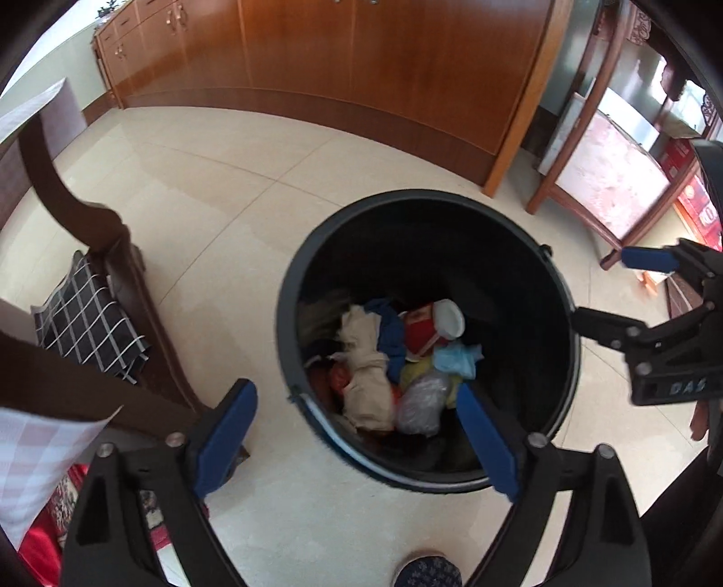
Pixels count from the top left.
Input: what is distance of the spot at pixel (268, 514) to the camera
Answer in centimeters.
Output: 30.4
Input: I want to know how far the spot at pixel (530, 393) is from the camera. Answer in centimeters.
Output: 21.2
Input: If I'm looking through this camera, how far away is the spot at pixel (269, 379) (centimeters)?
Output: 39.1
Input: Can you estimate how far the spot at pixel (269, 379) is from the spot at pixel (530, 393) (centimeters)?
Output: 34.3
